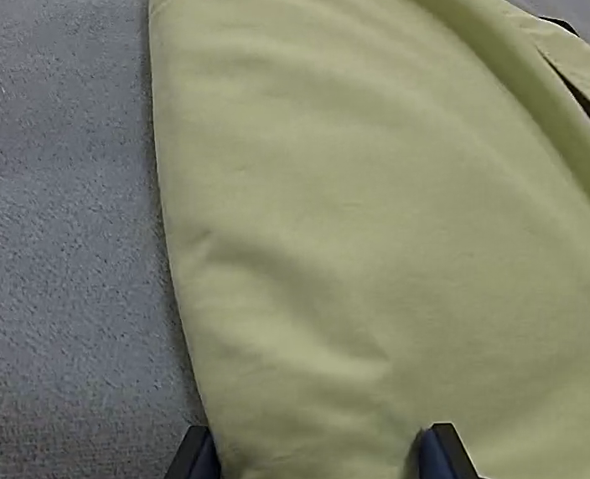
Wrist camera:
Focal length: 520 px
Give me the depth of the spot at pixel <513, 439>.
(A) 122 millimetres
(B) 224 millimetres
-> (A)
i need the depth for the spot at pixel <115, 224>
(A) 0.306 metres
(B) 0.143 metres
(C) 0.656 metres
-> (B)
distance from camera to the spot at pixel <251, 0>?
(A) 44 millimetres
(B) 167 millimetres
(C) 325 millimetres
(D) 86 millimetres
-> (B)
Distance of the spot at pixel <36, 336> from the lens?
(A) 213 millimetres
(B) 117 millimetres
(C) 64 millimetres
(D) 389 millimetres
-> (B)
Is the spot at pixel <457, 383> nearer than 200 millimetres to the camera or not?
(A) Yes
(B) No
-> (A)
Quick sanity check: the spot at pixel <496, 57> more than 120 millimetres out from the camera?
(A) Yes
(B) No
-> (A)
